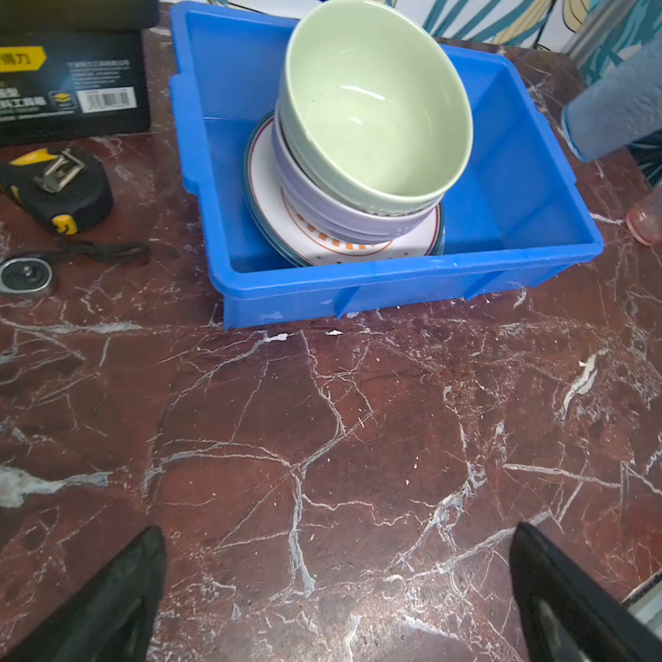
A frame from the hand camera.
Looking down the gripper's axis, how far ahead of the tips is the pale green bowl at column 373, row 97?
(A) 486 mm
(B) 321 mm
(B) 321 mm
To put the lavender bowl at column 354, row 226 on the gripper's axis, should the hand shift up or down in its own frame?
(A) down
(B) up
(B) up
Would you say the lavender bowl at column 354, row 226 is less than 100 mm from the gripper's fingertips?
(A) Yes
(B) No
(B) No
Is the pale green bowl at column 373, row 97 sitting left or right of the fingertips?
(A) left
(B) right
(B) right
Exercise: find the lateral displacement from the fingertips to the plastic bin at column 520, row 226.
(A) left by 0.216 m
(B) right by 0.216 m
(B) right by 0.216 m
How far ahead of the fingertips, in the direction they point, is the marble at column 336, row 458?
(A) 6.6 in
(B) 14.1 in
(A) 6.6 in
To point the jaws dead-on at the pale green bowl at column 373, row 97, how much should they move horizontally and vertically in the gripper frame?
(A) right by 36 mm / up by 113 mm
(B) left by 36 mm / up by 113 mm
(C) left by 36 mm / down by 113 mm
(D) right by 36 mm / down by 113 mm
(A) right by 36 mm / up by 113 mm
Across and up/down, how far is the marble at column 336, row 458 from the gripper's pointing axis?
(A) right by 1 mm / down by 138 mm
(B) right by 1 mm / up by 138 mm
(A) right by 1 mm / down by 138 mm
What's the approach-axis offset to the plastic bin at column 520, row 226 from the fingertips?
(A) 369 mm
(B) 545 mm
(A) 369 mm
